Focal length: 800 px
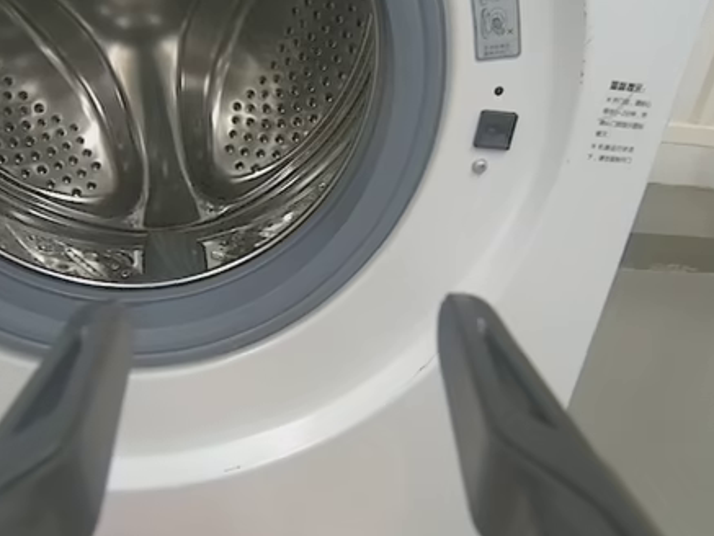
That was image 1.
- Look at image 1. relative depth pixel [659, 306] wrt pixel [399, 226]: 87.8 centimeters
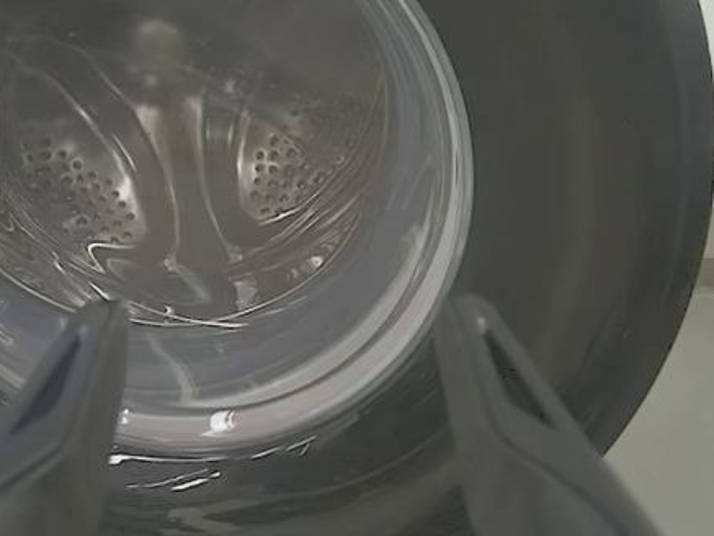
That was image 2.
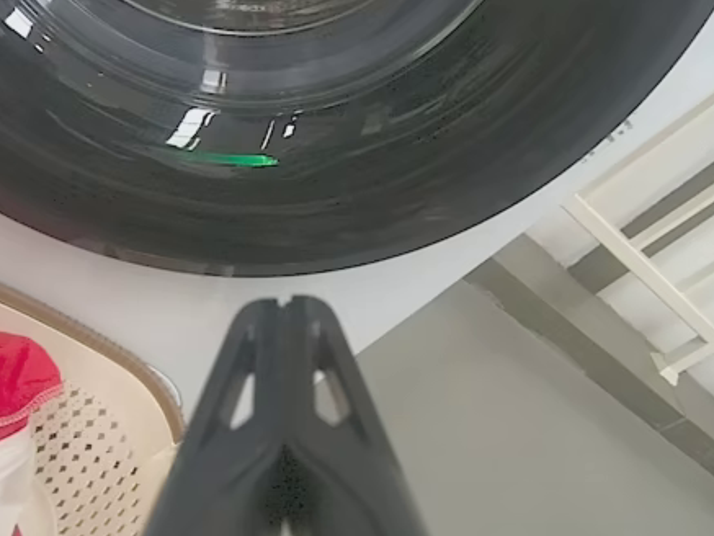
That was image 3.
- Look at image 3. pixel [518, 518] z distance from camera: 117.0 centimeters
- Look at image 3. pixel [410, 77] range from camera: 42.4 centimeters
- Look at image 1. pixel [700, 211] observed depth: 164.2 centimeters
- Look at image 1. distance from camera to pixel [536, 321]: 49.8 centimeters
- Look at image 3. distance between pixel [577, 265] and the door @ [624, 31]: 157.2 centimeters
